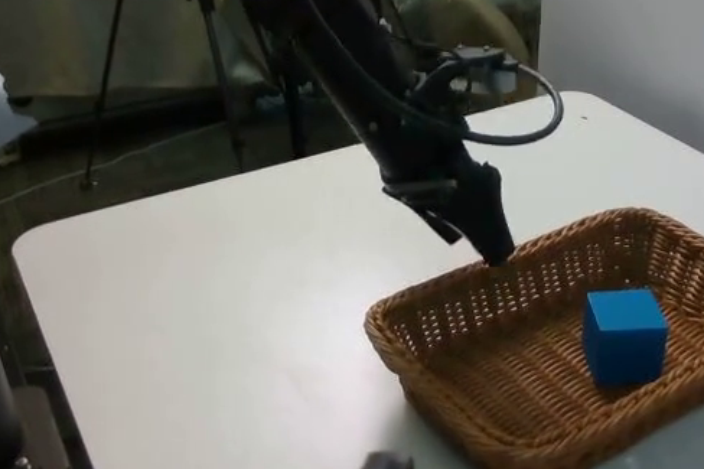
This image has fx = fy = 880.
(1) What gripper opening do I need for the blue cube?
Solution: ~0.062 m.
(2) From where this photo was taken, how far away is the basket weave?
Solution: ~0.697 m.
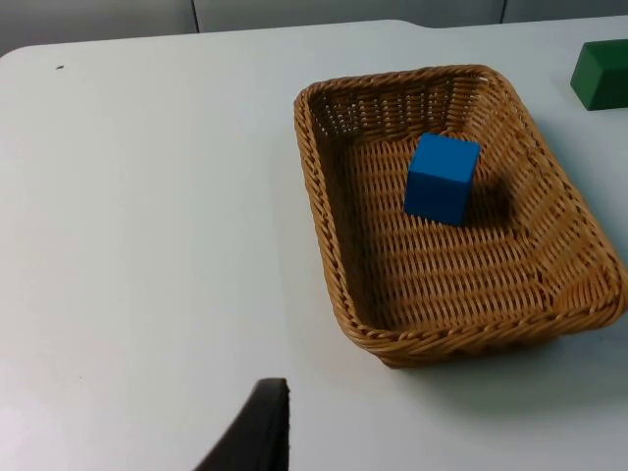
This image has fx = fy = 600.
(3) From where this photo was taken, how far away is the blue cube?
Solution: ~0.484 m.
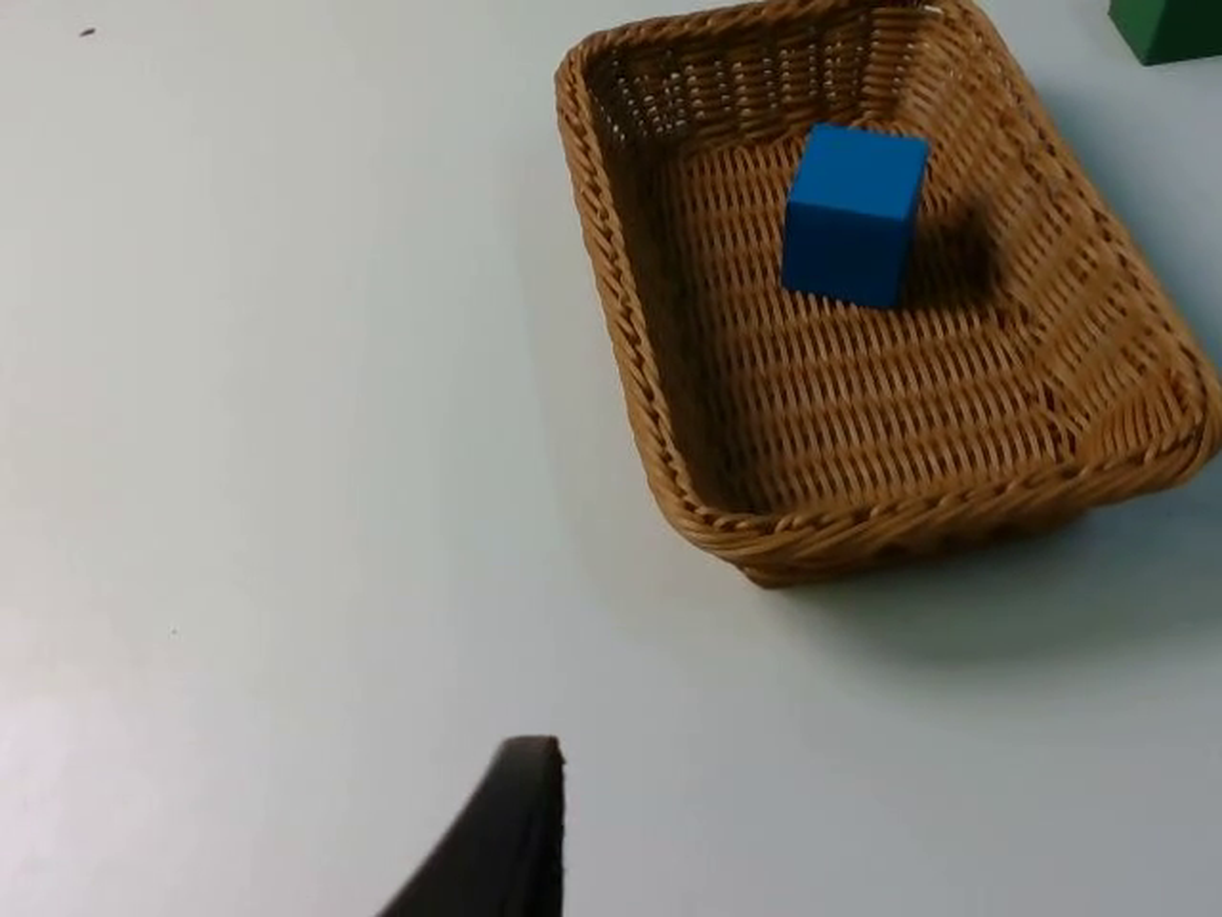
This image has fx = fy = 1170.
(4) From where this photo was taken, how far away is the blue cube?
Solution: ~0.470 m.
